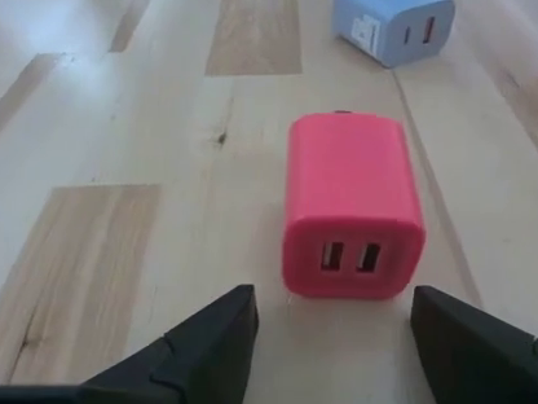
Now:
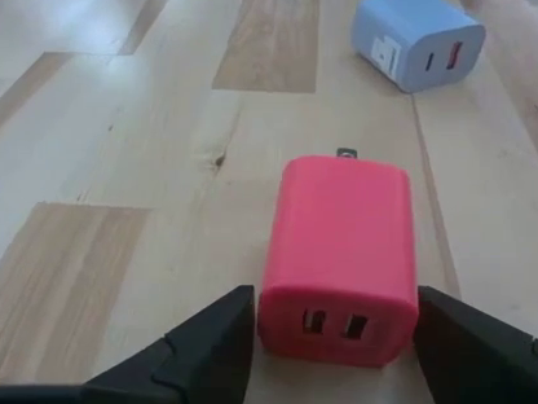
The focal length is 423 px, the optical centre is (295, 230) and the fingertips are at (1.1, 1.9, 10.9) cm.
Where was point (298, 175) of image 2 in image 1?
[303, 130]
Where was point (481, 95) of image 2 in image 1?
[456, 65]
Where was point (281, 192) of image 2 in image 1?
[290, 145]
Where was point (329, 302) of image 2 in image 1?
[346, 232]
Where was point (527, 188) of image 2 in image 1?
[506, 142]
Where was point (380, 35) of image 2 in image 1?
[360, 14]
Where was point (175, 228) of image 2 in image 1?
[189, 199]
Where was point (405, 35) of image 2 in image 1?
[383, 12]
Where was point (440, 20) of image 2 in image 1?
out of view
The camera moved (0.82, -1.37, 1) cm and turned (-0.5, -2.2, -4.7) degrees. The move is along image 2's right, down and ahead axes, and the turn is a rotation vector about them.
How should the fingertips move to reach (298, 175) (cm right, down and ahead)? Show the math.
In image 1: (303, 130)
Lens distortion: small
With the camera's turn undone = (303, 130) rotated by (0.5, 2.2, 4.7) degrees = (328, 128)
Parallax in y = 128 - 175 = -47 px
Pixels from centre = 128 - 230 = -102 px
Depth = (focal length * move down - pixels from centre * move ahead) / parallax = (423 * (-1.37) - (-102) * 1) / (-47) = (-579.51 - (-102)) / (-47) = -477.51 / (-47) = 10.2 cm
Right of the camera = (x - centre x) * depth / focal length = (298 - 295) * 10.2 / 423 = 0.1 cm
Down from the camera = (y - centre y) * depth / focal length = (175 - 230) * 10.2 / 423 = -1.3 cm
From the fingertips = (right, down, depth) - fingertips = (0.1, -1.3, 10.2) - (1.1, 1.9, 10.9) = (-1.0, -3.2, -0.7) cm
Between the fingers? no
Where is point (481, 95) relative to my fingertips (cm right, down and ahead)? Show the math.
In image 1: (456, 65)
Lens distortion: small
With the camera's turn undone = (456, 65) rotated by (0.5, 2.2, 4.7) degrees = (489, 73)
Parallax in y = 73 - 95 = -22 px
Pixels from centre = 73 - 230 = -157 px
Depth = (focal length * move down - pixels from centre * move ahead) / parallax = (423 * (-1.37) - (-157) * 1) / (-22) = (-579.51 - (-157)) / (-22) = -422.51 / (-22) = 19.2 cm
Right of the camera = (x - centre x) * depth / focal length = (481 - 295) * 19.2 / 423 = 8.4 cm
Down from the camera = (y - centre y) * depth / focal length = (95 - 230) * 19.2 / 423 = -6.1 cm
From the fingertips = (right, down, depth) - fingertips = (8.4, -6.1, 19.2) - (1.1, 1.9, 10.9) = (7.3, -8.0, 8.3) cm
Between the fingers? no
